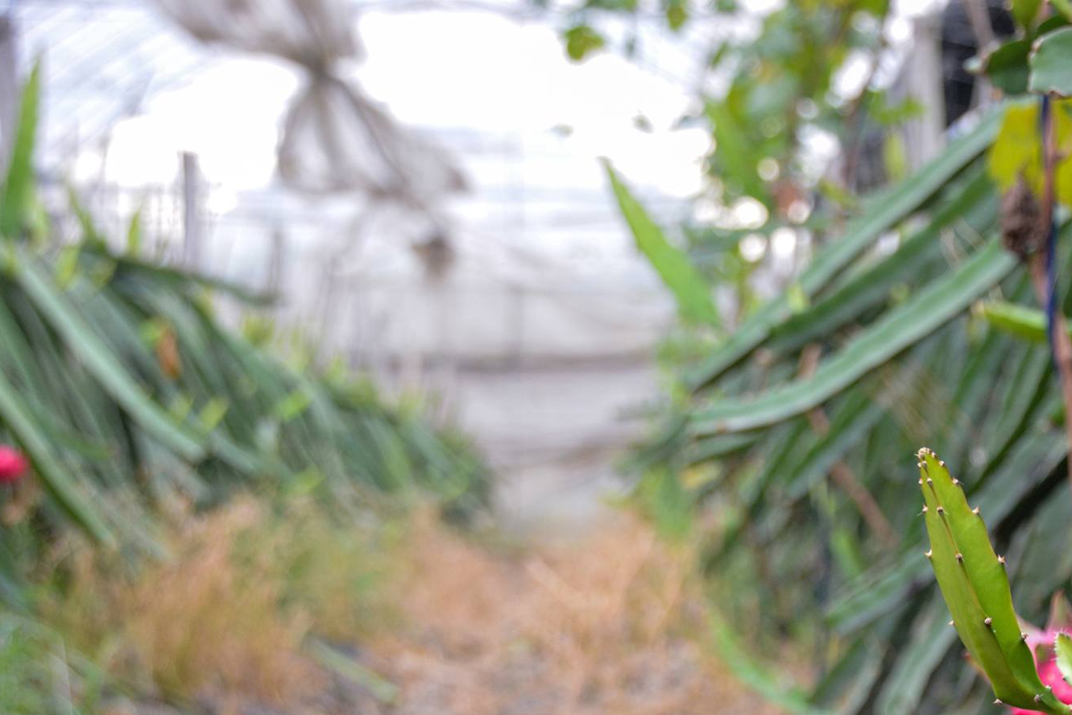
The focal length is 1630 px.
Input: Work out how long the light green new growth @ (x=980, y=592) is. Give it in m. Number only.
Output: 0.12
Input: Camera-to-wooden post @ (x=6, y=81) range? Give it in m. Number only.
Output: 3.13
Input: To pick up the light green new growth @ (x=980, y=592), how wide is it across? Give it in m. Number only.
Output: 0.03
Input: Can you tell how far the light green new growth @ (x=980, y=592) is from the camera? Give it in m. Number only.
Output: 0.72
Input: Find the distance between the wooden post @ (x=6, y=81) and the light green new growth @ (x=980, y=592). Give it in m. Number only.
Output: 2.96
